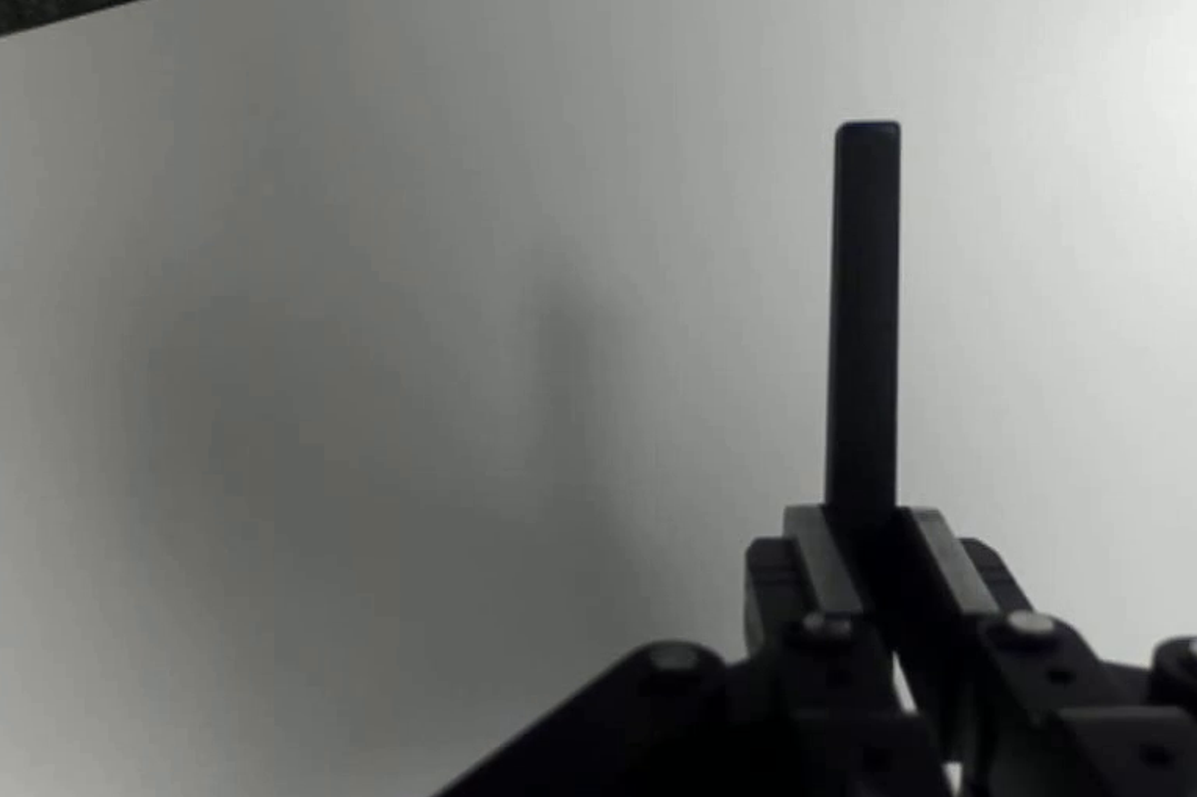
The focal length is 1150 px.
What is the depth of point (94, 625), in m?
0.351
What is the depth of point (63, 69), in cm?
31.3
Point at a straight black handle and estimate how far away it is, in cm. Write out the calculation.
Position in the image: (867, 312)
Edge pixels: (860, 533), (865, 121)
Size in pixels = √((865 - 860)² + (533 - 121)²) = 412 px
Real size ≈ 6.1 cm
Depth = focal length · real size / size in pixels = 1150 · 6.1 / 412 = 17.0 cm
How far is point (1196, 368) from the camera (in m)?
0.284
